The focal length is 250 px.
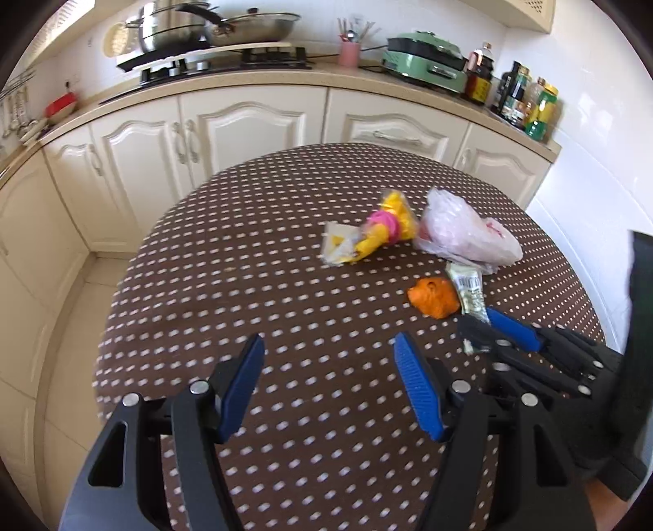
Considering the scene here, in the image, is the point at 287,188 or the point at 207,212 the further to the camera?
the point at 287,188

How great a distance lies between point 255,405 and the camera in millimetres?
123

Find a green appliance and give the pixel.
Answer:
(424,59)

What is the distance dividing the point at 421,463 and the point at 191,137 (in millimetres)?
815

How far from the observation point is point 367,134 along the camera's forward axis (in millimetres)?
598

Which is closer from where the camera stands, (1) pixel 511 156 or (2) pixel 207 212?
(2) pixel 207 212

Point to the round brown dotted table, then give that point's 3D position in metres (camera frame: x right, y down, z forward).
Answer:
(253, 286), at (-0.054, 0.009, 0.174)

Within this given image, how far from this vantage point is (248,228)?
21.0 centimetres

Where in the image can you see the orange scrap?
(434,300)

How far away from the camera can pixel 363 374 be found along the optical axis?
0.14 metres

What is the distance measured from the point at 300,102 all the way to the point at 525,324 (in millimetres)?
639

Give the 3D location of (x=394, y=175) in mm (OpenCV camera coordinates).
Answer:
(86, -128, 306)

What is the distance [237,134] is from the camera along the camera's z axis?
0.58m

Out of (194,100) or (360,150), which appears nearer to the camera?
(360,150)

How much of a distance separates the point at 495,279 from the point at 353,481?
0.703ft

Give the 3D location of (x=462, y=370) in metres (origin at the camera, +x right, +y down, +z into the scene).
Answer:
(0.094, 0.069, 0.150)

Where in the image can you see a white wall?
(591, 204)

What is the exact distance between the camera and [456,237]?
182 millimetres

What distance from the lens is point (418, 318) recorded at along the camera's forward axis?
0.17 metres

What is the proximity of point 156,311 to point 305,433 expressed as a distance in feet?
0.43

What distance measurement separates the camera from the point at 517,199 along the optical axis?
722 millimetres
